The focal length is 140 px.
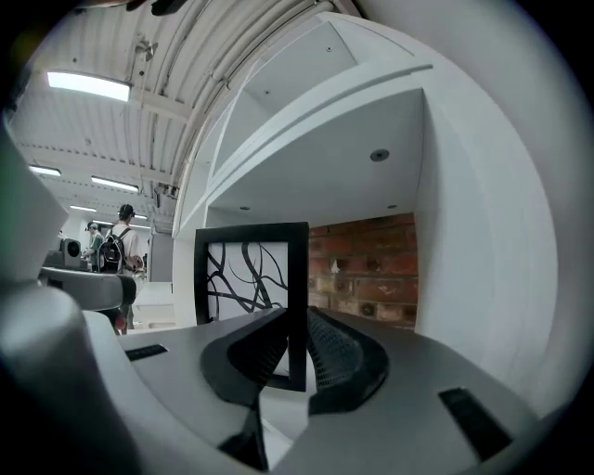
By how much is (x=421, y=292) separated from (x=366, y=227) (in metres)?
0.20

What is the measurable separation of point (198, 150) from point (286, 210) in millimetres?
643

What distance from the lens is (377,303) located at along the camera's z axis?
0.29 m

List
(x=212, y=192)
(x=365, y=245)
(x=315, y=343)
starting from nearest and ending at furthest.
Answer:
(x=315, y=343) < (x=212, y=192) < (x=365, y=245)

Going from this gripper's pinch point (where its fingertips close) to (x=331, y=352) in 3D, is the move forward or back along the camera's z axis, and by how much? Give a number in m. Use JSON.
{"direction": "back", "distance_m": 0.037}

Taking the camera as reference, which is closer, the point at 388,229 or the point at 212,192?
the point at 212,192

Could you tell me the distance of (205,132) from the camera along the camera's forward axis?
53.0cm

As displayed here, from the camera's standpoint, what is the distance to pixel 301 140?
83mm

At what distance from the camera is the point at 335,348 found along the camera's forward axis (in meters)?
0.07

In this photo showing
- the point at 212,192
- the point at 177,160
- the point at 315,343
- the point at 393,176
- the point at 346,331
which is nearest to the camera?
the point at 346,331

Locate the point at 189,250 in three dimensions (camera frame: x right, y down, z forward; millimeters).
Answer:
(-599, 75, 667)

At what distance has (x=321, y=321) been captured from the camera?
83mm

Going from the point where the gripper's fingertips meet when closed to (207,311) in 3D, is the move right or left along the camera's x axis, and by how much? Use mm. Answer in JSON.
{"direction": "left", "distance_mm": 85}

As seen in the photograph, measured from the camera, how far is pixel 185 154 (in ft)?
5.25

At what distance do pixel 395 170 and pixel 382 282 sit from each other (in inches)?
10.84

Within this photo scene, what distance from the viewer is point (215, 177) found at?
18.1cm

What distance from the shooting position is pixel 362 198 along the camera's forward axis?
0.559 ft

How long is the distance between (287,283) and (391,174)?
13.8 cm

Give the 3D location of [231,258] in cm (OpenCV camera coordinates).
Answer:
(-6.2, 2.0, 12.4)

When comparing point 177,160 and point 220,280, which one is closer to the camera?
point 220,280

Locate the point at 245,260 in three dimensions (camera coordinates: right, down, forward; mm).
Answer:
(-47, 21, 122)

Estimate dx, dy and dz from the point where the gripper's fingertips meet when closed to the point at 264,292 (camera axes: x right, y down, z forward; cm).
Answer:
(-2.3, -0.4, 1.1)

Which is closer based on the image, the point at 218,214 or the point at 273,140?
the point at 273,140

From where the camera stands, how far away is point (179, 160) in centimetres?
154.9

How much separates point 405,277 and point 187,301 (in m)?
0.98

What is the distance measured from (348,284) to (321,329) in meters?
0.30

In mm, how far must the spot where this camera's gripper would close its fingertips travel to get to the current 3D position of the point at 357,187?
135
